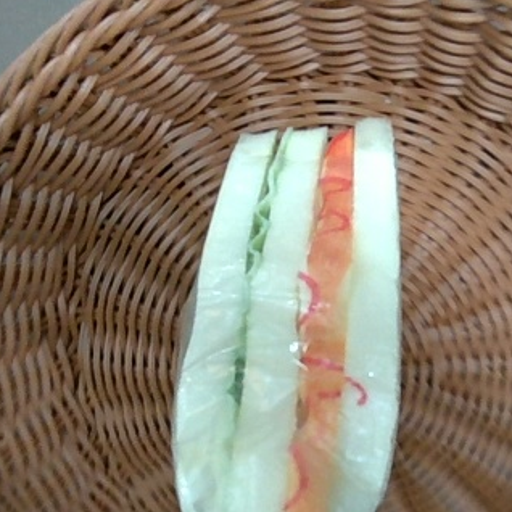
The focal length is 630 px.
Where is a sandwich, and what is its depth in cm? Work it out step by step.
Position in the image: (287, 404)
Edges: (176, 405), (398, 405)
Size in pixels = 398 - 176 = 222 px
True size ≈ 5.0 cm
Distance = focal length * true size / size in pixels = 630 * 5.0 / 222 = 14.2 cm
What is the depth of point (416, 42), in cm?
21.0
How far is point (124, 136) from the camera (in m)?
0.229
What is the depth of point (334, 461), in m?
0.134
